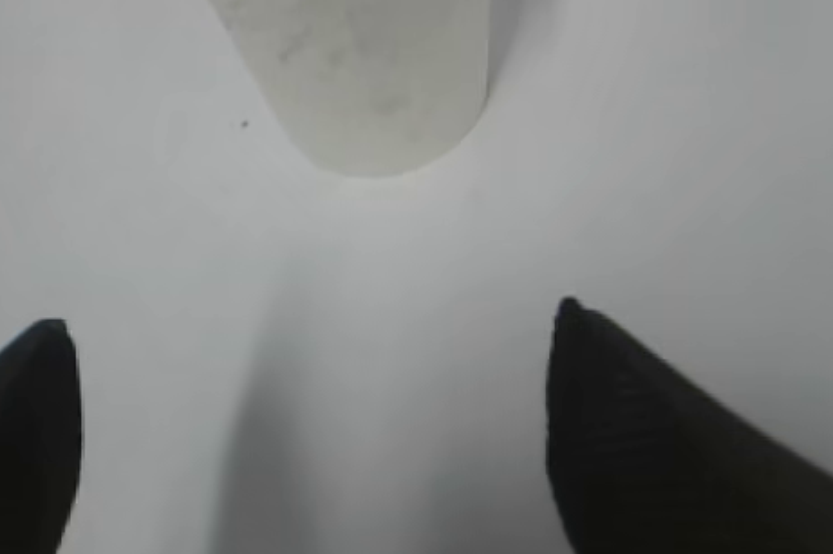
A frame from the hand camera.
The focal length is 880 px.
Question: In your own frame, how far and which ways do you need to move to touch the cup located at (362, 17)? Tell me briefly.
Answer: Should be 0.4 in right, 1.3 in up and 2.3 in forward.

